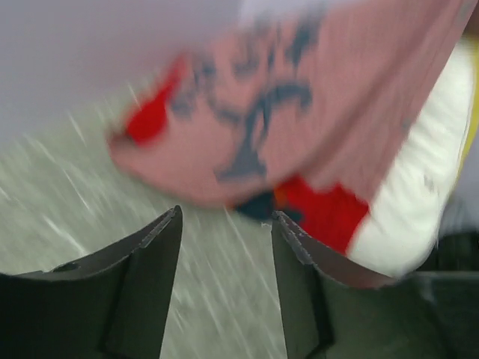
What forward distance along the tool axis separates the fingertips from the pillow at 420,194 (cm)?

17.1 centimeters ahead.

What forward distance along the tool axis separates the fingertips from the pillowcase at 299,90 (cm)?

32.2 centimeters ahead.

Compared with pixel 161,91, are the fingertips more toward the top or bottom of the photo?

The fingertips are closer to the bottom edge than pixel 161,91.

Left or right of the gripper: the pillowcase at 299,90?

Should be right.

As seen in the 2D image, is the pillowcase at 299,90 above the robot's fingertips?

Yes.

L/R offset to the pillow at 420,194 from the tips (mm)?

263 millimeters right to line up with the pillow at 420,194.

